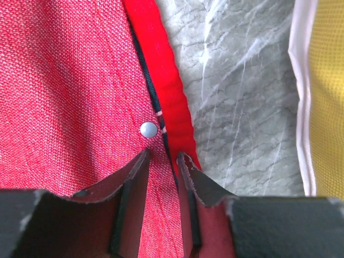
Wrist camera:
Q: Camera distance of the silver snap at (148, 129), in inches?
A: 5.6 in
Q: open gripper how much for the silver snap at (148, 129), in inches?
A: 0.5 in
